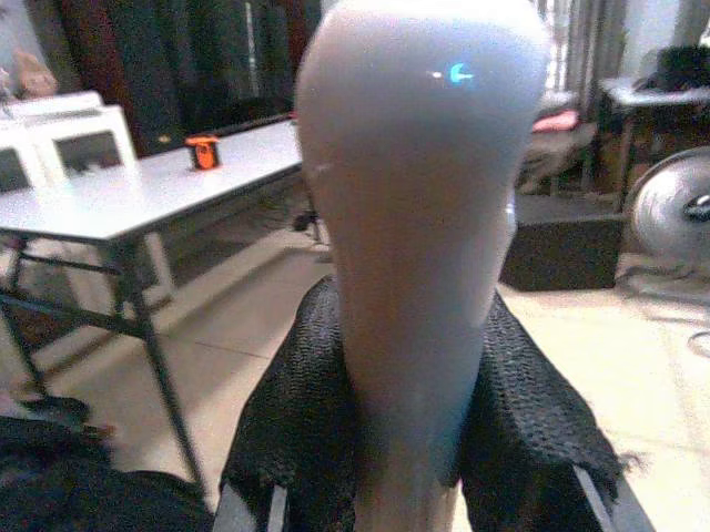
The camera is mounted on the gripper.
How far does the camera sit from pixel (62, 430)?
About 95.7 cm.
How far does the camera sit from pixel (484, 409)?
About 6.3 cm.
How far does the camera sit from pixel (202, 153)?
About 118.3 cm.
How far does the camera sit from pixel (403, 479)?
About 7.0 cm.
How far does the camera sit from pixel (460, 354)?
About 5.9 cm.
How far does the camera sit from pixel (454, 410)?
About 6.3 cm.
